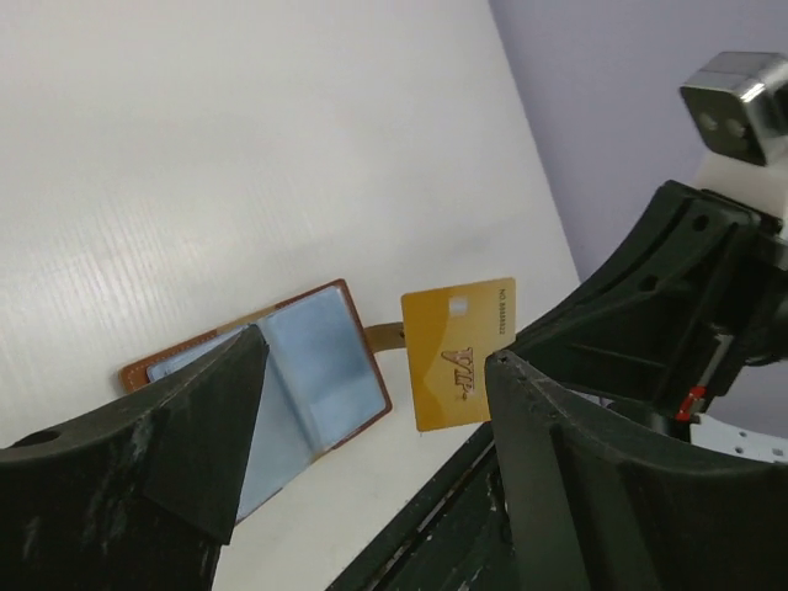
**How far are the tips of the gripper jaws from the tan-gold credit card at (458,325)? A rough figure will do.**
9 cm.

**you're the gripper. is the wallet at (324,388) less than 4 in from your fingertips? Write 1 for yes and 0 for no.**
0

